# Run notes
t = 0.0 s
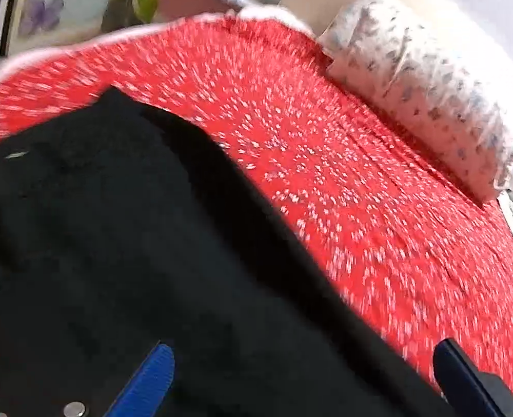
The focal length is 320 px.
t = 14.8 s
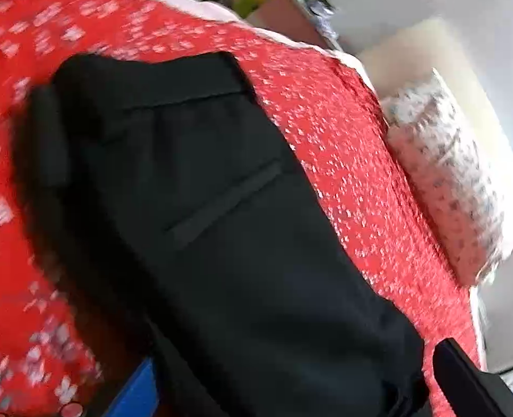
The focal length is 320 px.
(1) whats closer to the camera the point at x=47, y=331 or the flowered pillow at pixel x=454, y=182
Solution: The point at x=47, y=331
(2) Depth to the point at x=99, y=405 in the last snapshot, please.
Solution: Around 6.4cm
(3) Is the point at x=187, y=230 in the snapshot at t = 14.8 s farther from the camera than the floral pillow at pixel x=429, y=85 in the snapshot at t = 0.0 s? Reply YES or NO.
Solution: NO
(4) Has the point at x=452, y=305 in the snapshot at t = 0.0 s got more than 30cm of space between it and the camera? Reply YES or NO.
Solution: YES
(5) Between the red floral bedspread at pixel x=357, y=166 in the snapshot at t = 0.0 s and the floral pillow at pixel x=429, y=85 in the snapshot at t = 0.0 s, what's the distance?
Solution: Around 43.5cm
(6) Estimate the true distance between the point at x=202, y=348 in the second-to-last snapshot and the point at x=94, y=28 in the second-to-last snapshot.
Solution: Around 183.8cm
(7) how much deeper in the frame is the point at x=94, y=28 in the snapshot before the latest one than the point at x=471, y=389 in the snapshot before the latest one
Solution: Around 129.4cm
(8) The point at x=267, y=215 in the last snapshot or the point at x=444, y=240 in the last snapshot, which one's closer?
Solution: The point at x=267, y=215 in the last snapshot
